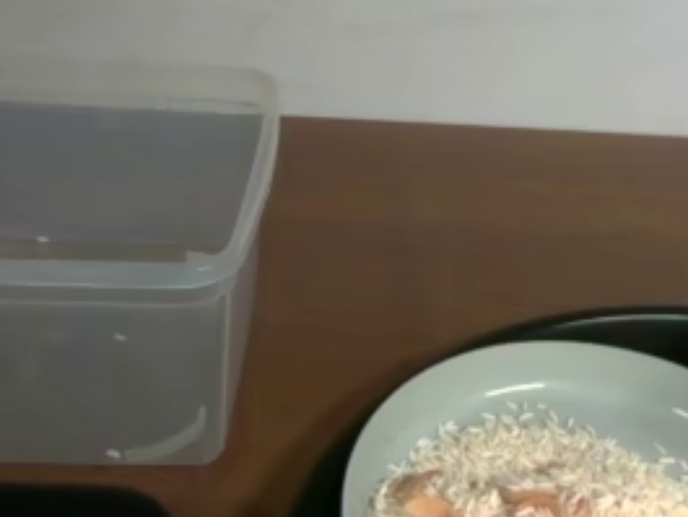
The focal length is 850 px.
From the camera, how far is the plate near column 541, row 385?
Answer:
Around 359 mm.
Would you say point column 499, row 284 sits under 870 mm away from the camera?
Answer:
yep
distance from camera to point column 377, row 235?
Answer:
Roughly 486 mm.
